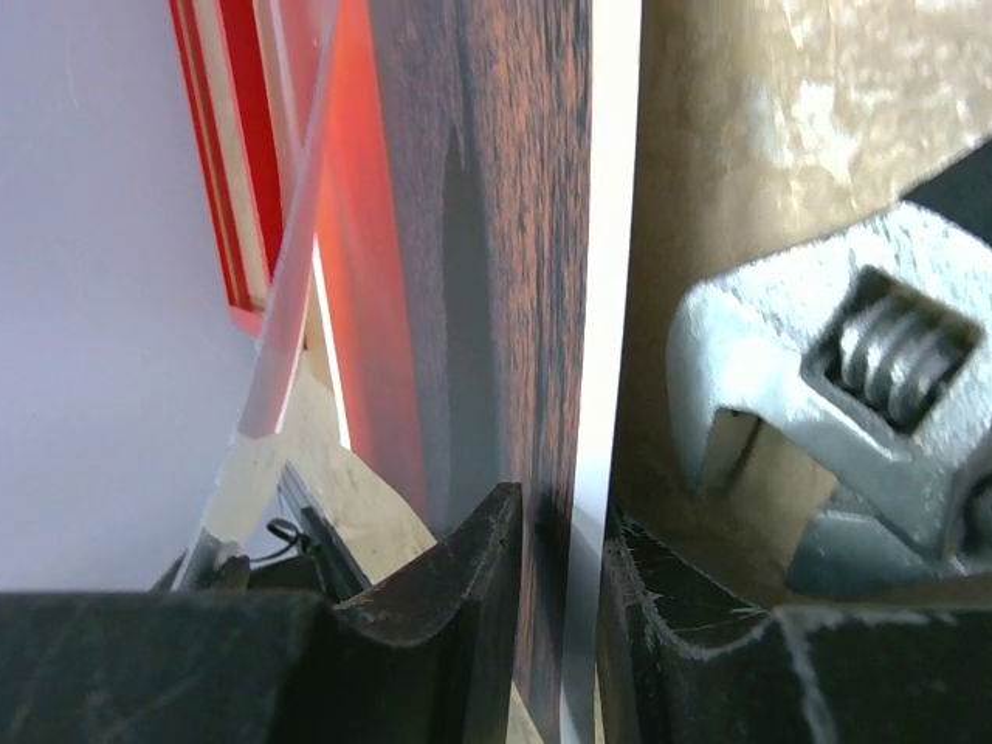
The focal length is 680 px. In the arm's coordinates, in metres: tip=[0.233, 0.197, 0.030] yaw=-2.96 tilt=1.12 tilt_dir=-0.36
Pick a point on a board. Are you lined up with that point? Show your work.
Board: at (471, 231)
Where the gripper would land if lowered vertically: (551, 500)
Gap right in the image: about -0.054 m
Gap up in the image: about 0.053 m
Image right, in the arm's axes = (cos(yaw), sin(yaw)) = (cos(-2.96), sin(-2.96)) = (-0.984, -0.181)
Image up, in the arm's axes = (-sin(yaw), cos(yaw)) = (0.181, -0.984)
Move = gap right * image right + gap up * image up = -0.054 * (-0.984, -0.181) + 0.053 * (0.181, -0.984) = (0.063, -0.042) m
New position = tip + move = (0.233, 0.197) + (0.063, -0.042) = (0.296, 0.155) m
Distance to move = sqrt(0.063^2 + (-0.042)^2) = 0.076 m
Lined up (within 0.02 m)? 0.076 >= 0.02, so no
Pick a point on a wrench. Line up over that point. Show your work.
Wrench: at (882, 341)
Where the gripper would land if lowered vertically: (551, 500)
Gap right in the image: about 0.069 m
Gap up in the image: about 0.052 m
Image right, in the arm's axes = (cos(yaw), sin(yaw)) = (cos(-2.96), sin(-2.96)) = (-0.984, -0.181)
Image up, in the arm's axes = (-sin(yaw), cos(yaw)) = (0.181, -0.984)
Move = gap right * image right + gap up * image up = 0.069 * (-0.984, -0.181) + 0.052 * (0.181, -0.984) = (-0.058, -0.064) m
New position = tip + move = (0.233, 0.197) + (-0.058, -0.064) = (0.175, 0.133) m
Distance to move = sqrt((-0.058)^2 + (-0.064)^2) = 0.086 m
Lined up before the move (within 0.02 m)? 0.086 >= 0.02, so no
